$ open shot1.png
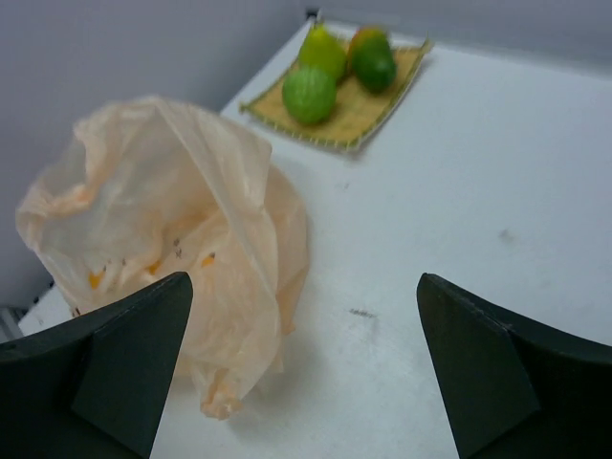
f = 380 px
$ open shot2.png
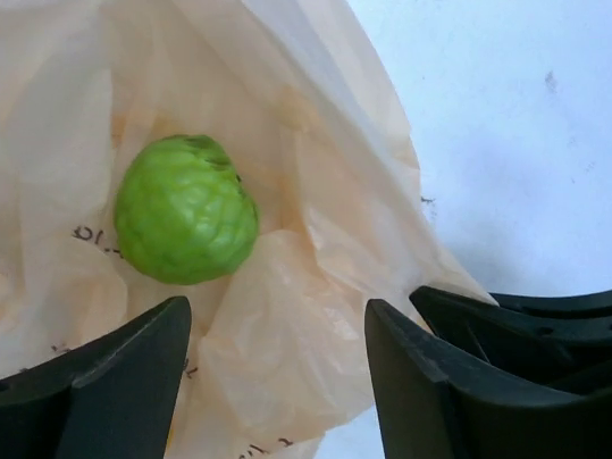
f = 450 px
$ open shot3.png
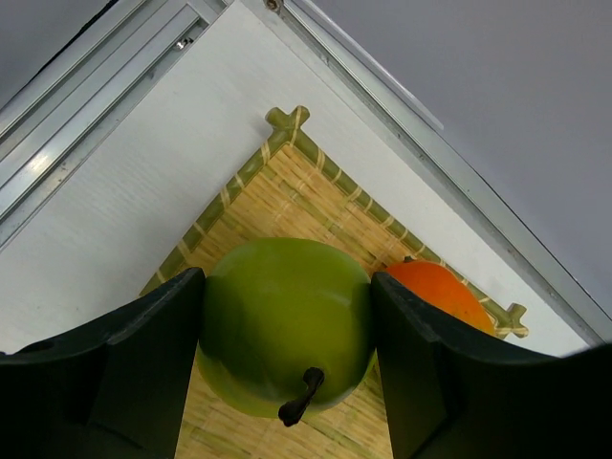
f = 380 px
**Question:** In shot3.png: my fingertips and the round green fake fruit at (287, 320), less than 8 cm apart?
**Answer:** Yes

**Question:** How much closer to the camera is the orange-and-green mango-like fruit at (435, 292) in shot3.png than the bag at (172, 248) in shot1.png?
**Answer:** 28.8 cm

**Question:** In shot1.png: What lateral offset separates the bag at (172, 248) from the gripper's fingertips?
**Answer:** 16.7 cm to the left

